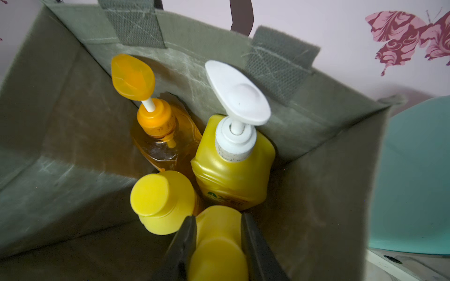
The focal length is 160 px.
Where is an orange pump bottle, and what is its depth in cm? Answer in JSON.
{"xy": [158, 136], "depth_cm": 17.5}
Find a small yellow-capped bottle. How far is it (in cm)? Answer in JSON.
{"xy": [160, 202], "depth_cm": 11.3}
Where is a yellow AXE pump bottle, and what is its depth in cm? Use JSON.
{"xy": [234, 165], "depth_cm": 14.7}
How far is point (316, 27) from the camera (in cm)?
33.0
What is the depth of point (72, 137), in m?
0.133
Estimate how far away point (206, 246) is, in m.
0.068
